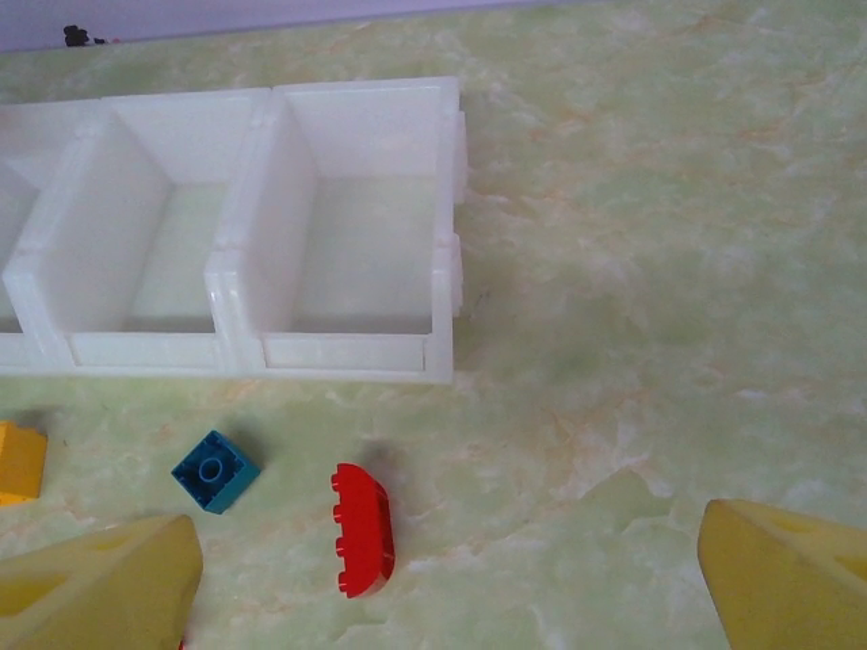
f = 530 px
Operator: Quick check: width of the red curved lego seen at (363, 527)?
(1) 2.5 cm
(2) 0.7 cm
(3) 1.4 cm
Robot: 1
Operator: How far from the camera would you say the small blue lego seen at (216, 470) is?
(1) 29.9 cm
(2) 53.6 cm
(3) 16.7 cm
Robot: 1
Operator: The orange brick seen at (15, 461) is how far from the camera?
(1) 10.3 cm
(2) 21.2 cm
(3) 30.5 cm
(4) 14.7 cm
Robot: 3
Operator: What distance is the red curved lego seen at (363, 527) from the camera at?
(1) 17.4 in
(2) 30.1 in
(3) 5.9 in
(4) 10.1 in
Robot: 4
